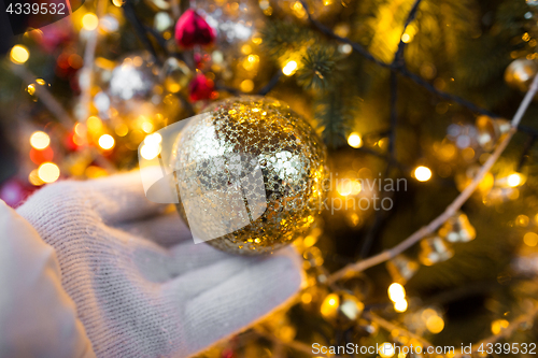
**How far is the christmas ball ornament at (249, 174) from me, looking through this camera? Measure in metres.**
0.191 m.

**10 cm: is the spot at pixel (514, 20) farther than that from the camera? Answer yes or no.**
Yes.

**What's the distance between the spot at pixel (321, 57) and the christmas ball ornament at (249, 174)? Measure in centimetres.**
9.2 cm.

